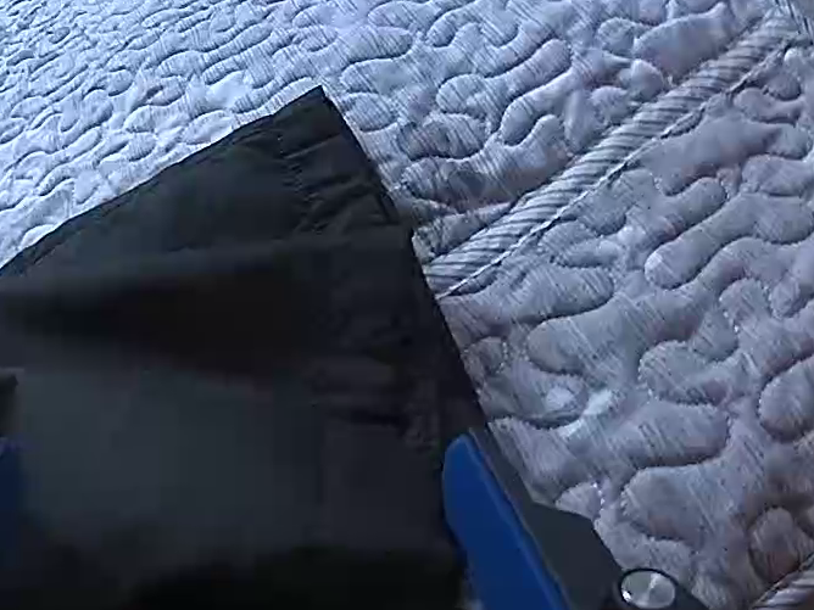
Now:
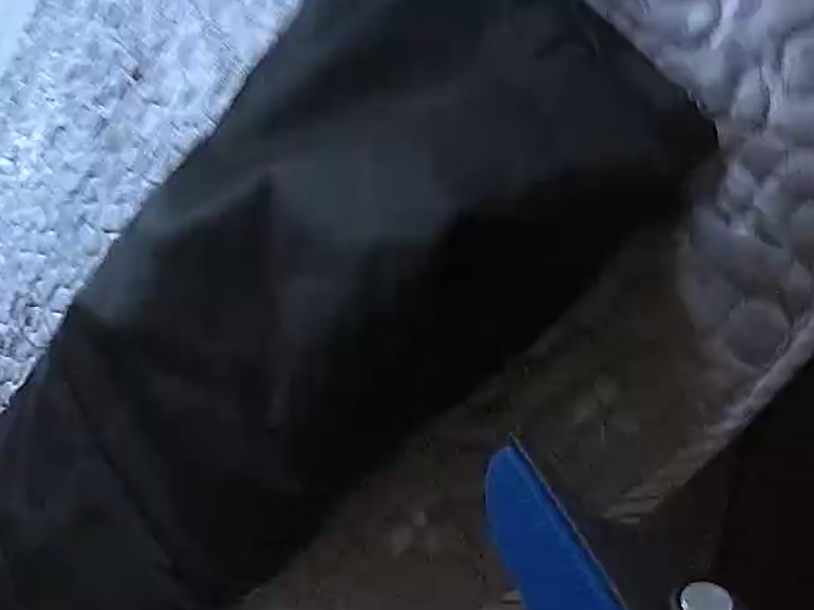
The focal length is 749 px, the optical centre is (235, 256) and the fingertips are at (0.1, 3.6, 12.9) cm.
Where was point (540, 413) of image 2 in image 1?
out of view
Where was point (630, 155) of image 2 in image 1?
[400, 551]
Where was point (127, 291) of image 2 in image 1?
out of view
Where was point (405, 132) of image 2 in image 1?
[174, 412]
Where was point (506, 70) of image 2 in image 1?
[308, 408]
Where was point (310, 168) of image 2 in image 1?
[55, 397]
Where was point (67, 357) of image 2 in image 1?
out of view
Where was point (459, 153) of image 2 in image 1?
[218, 472]
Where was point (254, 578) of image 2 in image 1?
out of view
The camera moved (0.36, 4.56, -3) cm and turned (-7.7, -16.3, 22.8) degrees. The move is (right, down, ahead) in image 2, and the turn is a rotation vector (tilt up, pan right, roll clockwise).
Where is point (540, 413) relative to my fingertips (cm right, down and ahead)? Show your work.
Same point in image 1: out of view, so can't triangulate
Estimated depth ≈ 23.4 cm
Right of the camera ≈ 10.3 cm
Down from the camera ≈ 5.3 cm
Offset = (right, down, depth) - fingertips = (10.3, 5.3, 23.4) - (0.1, 3.6, 12.9) = (10.2, 1.7, 10.5) cm
Would closing now pinch that exact spot? no
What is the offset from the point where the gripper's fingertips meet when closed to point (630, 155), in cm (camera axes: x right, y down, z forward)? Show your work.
Same point in image 1: (400, 551)
Lens distortion: too large to triangulate
Estimated depth ≈ 20.6 cm
Right of the camera ≈ 12.1 cm
Down from the camera ≈ -3.1 cm
Offset = (right, down, depth) - fingertips = (12.1, -3.1, 20.6) - (0.1, 3.6, 12.9) = (12.0, -6.7, 7.7) cm
Would closing now pinch that exact spot? no
